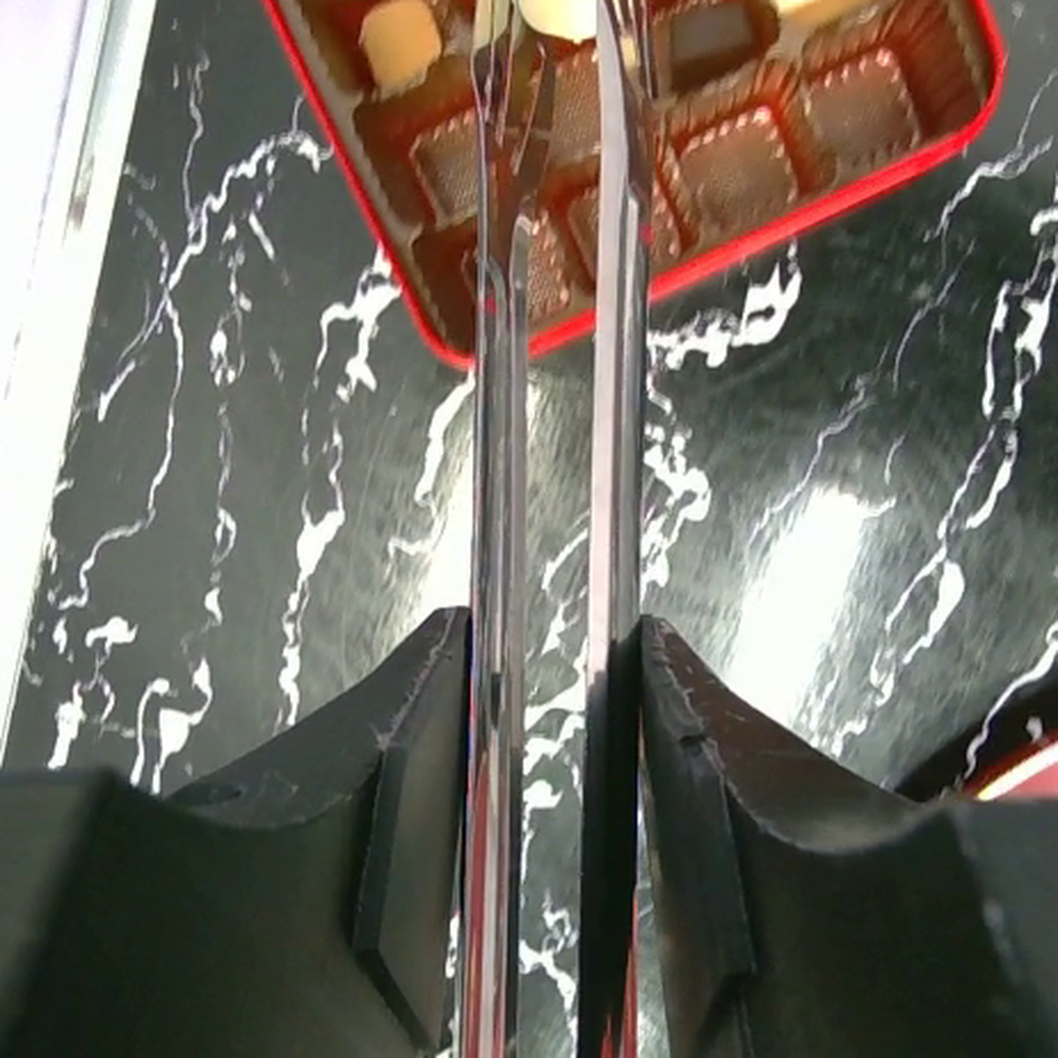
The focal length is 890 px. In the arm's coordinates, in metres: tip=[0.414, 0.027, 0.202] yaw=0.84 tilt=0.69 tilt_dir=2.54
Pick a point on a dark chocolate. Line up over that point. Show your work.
Dark chocolate: at (709, 39)
Where the gripper would land: (615, 480)
Gap right in the image ≈ 0.029 m
Gap up in the image ≈ 0.144 m
Image right, in the arm's axes = (cos(yaw), sin(yaw)) = (cos(0.84), sin(0.84)) = (0.667, 0.745)
Image up, in the arm's axes = (-sin(yaw), cos(yaw)) = (-0.745, 0.667)
Move = gap right · image right + gap up · image up = 0.029 · (0.667, 0.745) + 0.144 · (-0.745, 0.667) = (-0.088, 0.118) m
Goal = tip + move = (0.414, 0.027) + (-0.088, 0.118) = (0.326, 0.145) m
Distance to move = √((-0.088)² + 0.118²) = 0.147 m
Lined up to begin with (within 0.02 m)? 0.147 ≥ 0.02, so no
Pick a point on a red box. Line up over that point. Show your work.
Red box: at (846, 108)
Where the gripper would land: (615, 480)
Gap right in the image ≈ 0.076 m
Gap up in the image ≈ 0.128 m
Image right, in the arm's axes = (cos(yaw), sin(yaw)) = (cos(0.84), sin(0.84)) = (0.667, 0.745)
Image up, in the arm's axes = (-sin(yaw), cos(yaw)) = (-0.745, 0.667)
Move = gap right · image right + gap up · image up = 0.076 · (0.667, 0.745) + 0.128 · (-0.745, 0.667) = (-0.045, 0.142) m
Goal = tip + move = (0.414, 0.027) + (-0.045, 0.142) = (0.369, 0.169) m
Distance to move = √((-0.045)² + 0.142²) = 0.149 m
Lined up to begin with (within 0.02 m)? 0.149 ≥ 0.02, so no
